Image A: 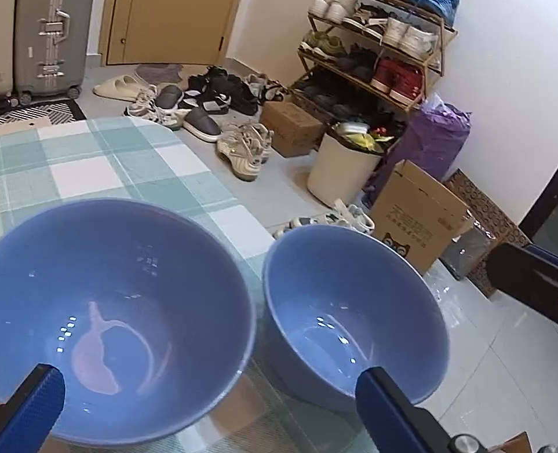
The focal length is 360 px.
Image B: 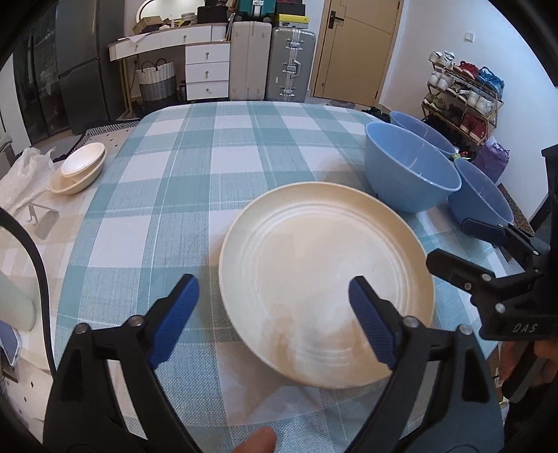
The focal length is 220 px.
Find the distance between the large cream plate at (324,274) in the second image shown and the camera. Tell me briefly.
Maybe 0.24 metres.

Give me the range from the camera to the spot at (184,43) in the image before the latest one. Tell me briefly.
The depth is 2.73 metres.

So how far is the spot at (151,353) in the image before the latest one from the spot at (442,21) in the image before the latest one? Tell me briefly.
It comes to 1.97 metres.

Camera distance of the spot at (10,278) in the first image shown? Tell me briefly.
About 0.21 metres.

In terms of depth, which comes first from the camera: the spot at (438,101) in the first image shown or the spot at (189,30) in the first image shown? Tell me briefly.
It's the spot at (438,101) in the first image shown.

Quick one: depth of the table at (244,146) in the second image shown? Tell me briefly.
0.43 metres.

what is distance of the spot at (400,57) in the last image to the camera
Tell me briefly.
Maybe 2.02 metres.

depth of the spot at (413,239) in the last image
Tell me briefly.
Looks like 0.23 metres.

